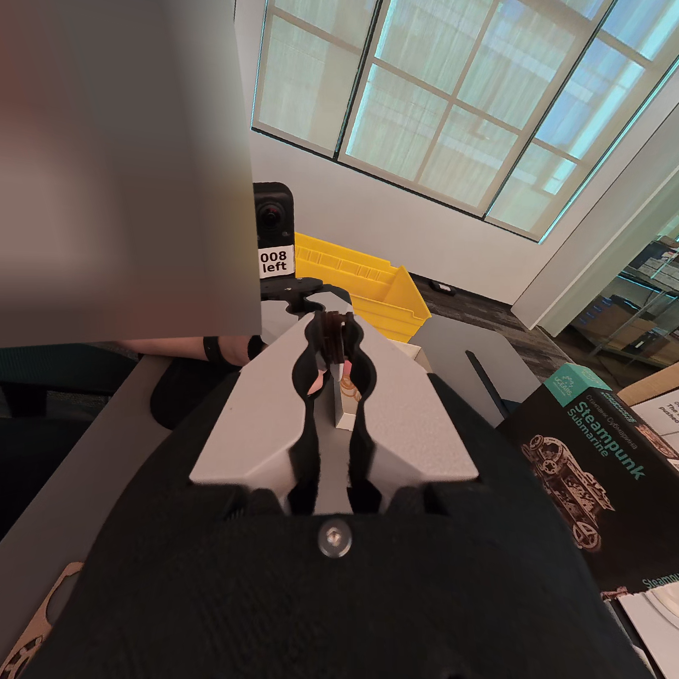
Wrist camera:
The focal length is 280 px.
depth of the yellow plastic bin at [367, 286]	0.67 m
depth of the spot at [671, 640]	0.30 m
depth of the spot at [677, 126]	2.25 m
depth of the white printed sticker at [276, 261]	0.27 m
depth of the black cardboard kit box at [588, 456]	0.31 m
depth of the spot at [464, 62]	2.16 m
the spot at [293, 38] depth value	2.05 m
